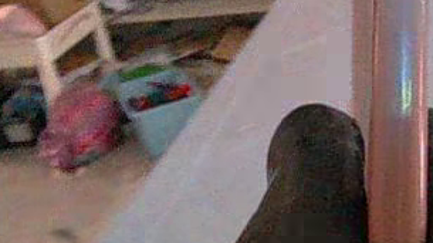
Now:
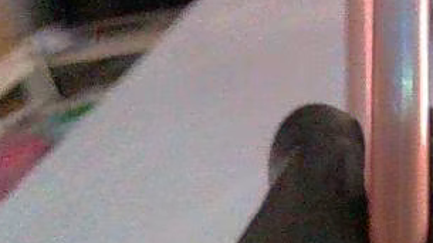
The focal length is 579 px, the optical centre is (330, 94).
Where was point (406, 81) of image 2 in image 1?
moved
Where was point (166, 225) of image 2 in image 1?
hidden
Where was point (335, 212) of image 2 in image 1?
on the gripper
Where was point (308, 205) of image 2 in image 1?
on the gripper
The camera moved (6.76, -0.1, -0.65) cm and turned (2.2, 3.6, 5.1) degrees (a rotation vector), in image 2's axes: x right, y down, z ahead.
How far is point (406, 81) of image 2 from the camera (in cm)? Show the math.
Same point in image 1: it moved, so can't triangulate
Depth: about 6.6 cm
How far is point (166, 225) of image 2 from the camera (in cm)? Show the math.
Same point in image 1: hidden, so can't triangulate
Depth: about 31.4 cm
